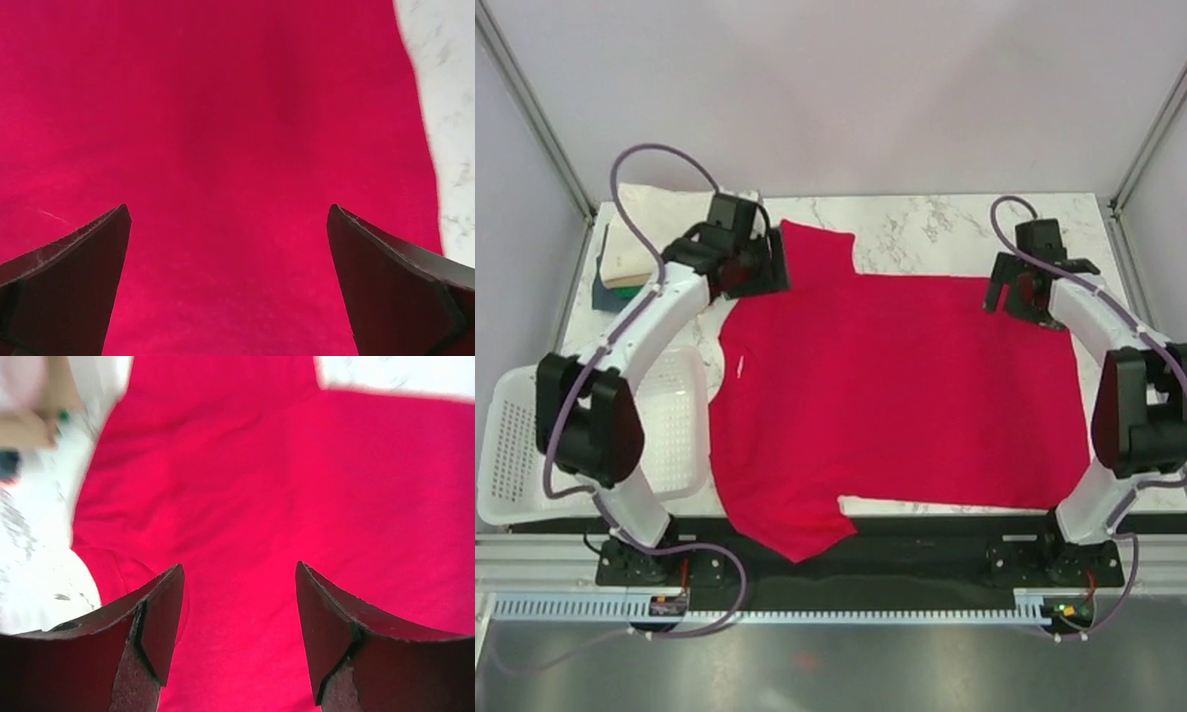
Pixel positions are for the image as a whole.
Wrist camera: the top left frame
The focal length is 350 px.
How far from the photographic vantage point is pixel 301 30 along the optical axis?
0.670ft

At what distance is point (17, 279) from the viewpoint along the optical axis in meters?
0.08

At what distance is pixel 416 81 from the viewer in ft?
0.70

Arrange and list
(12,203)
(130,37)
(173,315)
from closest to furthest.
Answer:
(130,37) → (12,203) → (173,315)

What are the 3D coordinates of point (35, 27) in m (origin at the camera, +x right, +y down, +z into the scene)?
(-0.119, -0.089, 0.201)

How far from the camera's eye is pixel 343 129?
0.22 metres

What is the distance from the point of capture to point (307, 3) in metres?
0.20

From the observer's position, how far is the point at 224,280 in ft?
0.82

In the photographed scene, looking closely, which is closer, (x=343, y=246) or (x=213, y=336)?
(x=343, y=246)

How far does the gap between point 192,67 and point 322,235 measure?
5.46 inches

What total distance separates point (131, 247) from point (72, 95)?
0.11 m

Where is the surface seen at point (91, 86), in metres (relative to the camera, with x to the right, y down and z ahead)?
(-0.089, -0.055, 0.211)

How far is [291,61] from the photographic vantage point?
0.685 feet

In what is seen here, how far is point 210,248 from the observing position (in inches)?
9.52

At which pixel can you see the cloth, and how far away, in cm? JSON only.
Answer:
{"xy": [216, 113], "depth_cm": 21.7}

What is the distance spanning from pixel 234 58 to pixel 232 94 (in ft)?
0.07

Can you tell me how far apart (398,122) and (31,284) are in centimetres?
21.2

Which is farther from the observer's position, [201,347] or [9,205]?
[201,347]
